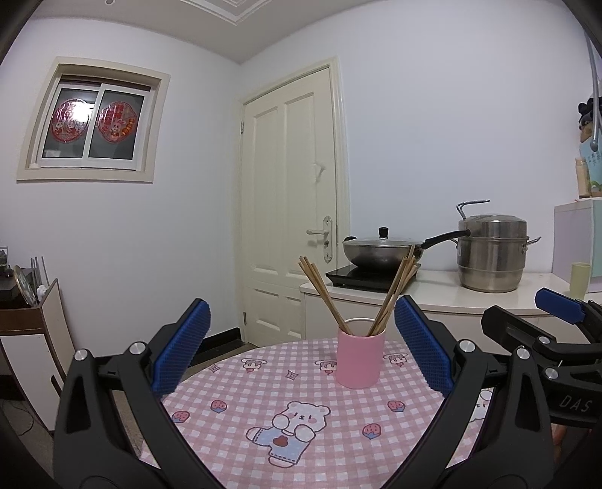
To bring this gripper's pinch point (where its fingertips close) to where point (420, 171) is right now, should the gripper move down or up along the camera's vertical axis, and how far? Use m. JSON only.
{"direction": "up", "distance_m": 0.324}

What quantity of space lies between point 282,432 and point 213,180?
167.6cm

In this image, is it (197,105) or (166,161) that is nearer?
(166,161)

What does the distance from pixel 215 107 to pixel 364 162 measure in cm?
129.5

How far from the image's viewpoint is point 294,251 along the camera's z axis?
4.679 ft

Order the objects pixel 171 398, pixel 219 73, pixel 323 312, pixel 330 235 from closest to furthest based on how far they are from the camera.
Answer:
pixel 171 398 → pixel 323 312 → pixel 330 235 → pixel 219 73

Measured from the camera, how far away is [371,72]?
3.485ft

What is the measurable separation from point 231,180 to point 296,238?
0.765m

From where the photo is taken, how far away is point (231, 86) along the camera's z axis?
1.687 metres

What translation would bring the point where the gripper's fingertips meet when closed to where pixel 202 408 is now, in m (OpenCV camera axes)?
(-0.154, 0.234, 0.125)

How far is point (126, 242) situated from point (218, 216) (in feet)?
2.384

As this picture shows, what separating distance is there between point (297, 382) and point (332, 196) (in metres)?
1.029

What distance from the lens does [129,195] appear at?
1.141 metres

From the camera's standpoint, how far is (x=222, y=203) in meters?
1.695

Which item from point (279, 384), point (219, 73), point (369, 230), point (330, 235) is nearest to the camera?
point (279, 384)

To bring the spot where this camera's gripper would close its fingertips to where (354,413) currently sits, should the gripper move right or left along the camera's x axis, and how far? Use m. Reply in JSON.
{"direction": "right", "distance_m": 0.076}

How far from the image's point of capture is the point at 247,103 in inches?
65.77

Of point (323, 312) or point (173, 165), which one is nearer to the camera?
point (323, 312)

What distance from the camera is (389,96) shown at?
40.40 inches

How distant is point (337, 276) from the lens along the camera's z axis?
0.760 metres

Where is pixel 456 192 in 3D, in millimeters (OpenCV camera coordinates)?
(685, -181, 878)

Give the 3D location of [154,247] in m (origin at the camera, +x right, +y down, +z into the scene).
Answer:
(-0.955, 0.092, 1.282)

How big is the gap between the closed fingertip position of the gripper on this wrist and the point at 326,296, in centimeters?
24.8

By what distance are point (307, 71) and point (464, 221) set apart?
134.5 centimetres

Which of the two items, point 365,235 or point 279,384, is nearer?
point 279,384

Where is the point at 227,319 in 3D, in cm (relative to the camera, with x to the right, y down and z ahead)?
(-61.1, 69.5, 170.7)

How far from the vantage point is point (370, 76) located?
1.074m
